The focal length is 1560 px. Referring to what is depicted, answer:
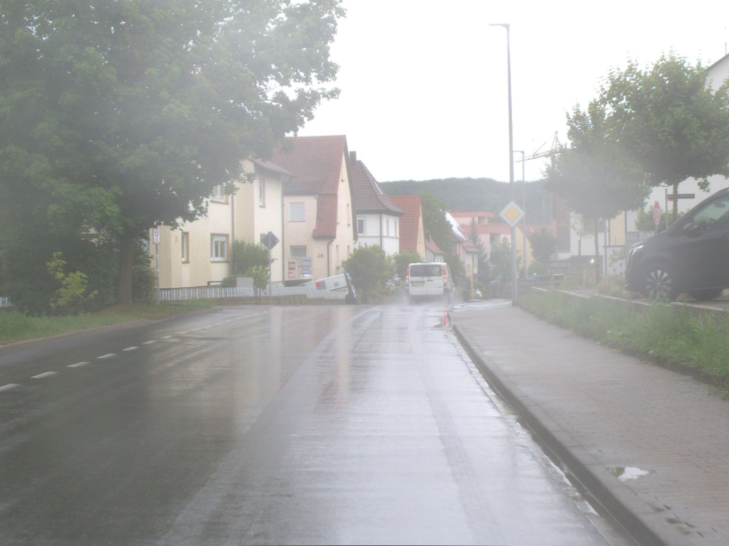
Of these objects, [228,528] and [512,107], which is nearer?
[228,528]

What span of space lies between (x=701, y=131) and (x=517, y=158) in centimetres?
1619

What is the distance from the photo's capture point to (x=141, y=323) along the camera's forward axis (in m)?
33.7

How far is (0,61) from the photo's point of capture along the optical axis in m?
38.8

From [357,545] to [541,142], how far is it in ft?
123

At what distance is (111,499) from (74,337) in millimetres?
17698

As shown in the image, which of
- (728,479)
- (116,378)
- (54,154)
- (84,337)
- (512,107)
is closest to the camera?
(728,479)

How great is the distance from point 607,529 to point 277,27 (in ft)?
114

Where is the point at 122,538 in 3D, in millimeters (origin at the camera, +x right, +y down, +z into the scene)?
(-1292, 1409, 8341)

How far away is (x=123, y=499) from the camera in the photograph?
31.9 feet

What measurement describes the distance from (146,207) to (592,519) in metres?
33.3

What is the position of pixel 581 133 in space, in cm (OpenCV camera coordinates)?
(665, -428, 4788)

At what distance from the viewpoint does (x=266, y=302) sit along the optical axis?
197 feet

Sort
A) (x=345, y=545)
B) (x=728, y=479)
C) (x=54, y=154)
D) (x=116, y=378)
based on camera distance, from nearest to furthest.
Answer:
(x=345, y=545) < (x=728, y=479) < (x=54, y=154) < (x=116, y=378)

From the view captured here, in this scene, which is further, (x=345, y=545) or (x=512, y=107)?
(x=512, y=107)

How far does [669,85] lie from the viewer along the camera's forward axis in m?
29.5

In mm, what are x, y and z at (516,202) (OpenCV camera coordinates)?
(4397, -2016, 45135)

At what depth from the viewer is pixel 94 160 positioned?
39010mm

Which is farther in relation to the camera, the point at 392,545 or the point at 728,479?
the point at 728,479

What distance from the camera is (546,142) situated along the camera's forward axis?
45001 millimetres

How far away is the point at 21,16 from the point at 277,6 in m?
6.74

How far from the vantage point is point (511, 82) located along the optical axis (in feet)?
148

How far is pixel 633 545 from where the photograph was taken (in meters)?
8.46
